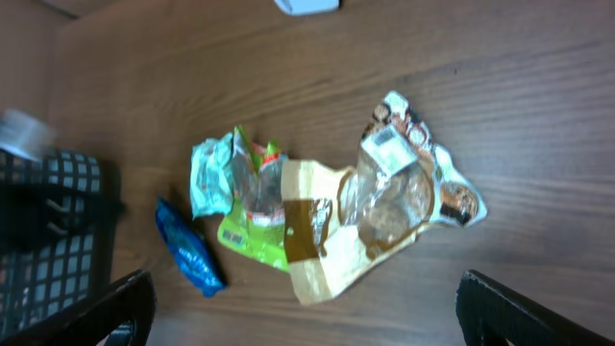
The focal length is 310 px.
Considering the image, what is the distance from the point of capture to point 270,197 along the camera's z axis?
381 mm

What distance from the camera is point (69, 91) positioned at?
2.572ft

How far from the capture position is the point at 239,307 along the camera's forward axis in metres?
0.45

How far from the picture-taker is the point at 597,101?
0.27 metres

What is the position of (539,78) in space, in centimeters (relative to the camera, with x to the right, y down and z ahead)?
(22.2, -8.8, 29.2)

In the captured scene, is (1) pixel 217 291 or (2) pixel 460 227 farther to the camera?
(1) pixel 217 291

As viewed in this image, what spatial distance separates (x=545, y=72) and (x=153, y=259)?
61.9 cm

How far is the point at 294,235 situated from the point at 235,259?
0.495ft

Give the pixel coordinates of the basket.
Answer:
(43,255)

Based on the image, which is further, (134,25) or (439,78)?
(134,25)

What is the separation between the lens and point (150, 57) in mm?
618

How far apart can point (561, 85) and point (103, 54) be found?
2.779ft

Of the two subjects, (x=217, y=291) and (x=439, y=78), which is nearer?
(x=439, y=78)

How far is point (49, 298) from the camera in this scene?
519 millimetres

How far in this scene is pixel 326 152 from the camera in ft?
1.31

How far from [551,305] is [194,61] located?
585 millimetres

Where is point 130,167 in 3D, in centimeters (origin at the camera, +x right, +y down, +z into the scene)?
(-34.8, -0.7, 61.9)

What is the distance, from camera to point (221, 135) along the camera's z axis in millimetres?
496
